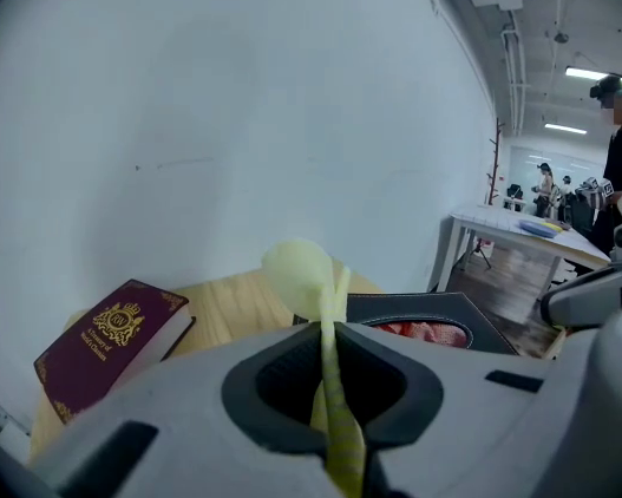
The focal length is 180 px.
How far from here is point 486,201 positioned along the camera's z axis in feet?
4.884

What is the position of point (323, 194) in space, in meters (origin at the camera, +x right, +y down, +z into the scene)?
(0.031, -0.134, 0.421)

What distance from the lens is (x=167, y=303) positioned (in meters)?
0.216

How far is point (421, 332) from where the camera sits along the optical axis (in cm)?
13.8

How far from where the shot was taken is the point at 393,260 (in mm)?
712

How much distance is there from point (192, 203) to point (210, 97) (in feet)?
0.630

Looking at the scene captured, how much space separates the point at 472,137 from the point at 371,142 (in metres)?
1.346

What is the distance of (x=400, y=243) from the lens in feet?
2.303

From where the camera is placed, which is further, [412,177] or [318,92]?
[412,177]

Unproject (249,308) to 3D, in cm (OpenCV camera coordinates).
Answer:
(-10.3, 10.0, 28.7)

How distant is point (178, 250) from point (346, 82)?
54.1cm

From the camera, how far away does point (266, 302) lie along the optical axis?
0.302 meters

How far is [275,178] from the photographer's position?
34.8cm

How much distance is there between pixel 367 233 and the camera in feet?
1.831

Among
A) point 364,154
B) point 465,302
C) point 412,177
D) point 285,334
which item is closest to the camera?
point 285,334

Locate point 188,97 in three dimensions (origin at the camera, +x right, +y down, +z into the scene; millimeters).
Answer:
(-214, -251, 211)

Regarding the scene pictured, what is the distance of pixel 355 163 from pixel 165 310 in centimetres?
50.9

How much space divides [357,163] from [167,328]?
0.524m

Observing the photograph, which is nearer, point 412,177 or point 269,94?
point 269,94

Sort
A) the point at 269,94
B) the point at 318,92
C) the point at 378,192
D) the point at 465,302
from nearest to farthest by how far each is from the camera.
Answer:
the point at 465,302 < the point at 269,94 < the point at 318,92 < the point at 378,192

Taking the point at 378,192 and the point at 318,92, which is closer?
the point at 318,92

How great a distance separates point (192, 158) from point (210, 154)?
32 millimetres

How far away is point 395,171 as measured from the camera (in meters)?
0.542
